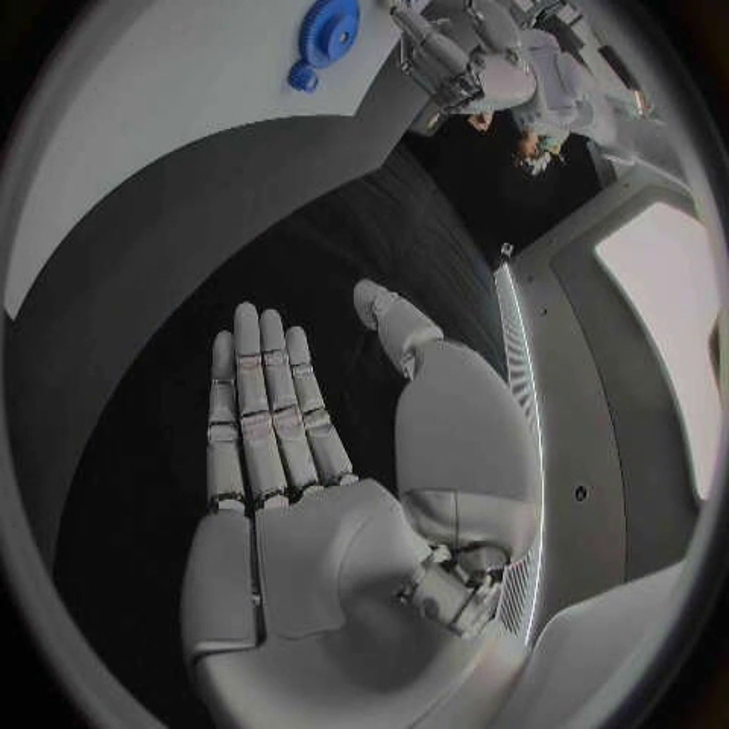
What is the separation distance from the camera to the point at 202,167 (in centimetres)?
9.9

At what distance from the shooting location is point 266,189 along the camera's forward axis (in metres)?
0.20

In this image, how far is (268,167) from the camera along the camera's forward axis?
0.17 m

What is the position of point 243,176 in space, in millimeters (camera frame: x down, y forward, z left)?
(-146, 149, 112)

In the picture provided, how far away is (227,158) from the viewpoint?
0.12 m

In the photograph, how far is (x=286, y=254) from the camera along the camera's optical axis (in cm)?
29.4

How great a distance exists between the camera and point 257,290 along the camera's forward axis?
0.25 meters

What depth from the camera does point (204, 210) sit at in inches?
5.18

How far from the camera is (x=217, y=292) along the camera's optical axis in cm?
21.8

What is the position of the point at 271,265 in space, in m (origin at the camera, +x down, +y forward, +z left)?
(-0.116, 0.273, 0.130)

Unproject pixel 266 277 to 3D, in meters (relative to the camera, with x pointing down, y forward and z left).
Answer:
(-0.099, 0.266, 0.132)

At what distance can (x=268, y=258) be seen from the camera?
0.888 feet
